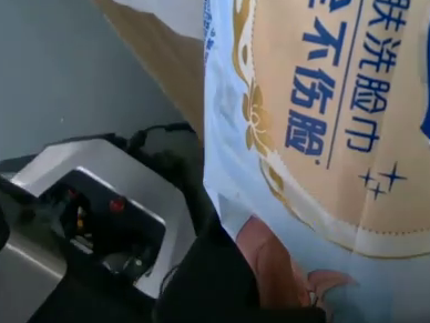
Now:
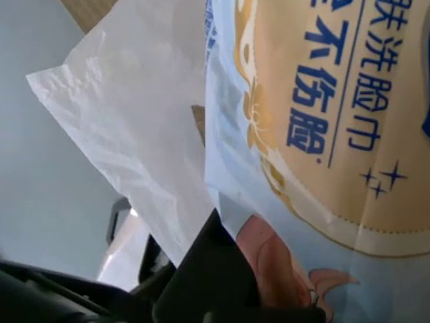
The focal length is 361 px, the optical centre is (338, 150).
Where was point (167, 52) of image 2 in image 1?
out of view
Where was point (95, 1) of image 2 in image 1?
out of view
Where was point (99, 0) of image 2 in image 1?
out of view
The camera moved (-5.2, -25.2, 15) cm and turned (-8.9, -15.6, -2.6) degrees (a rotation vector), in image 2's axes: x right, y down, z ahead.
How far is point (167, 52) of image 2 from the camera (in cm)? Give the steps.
Match in image 1: out of view, so can't triangulate
Depth ≈ 12.9 cm
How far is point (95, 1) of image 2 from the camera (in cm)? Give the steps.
Match in image 1: out of view, so can't triangulate
Depth ≈ 20.2 cm
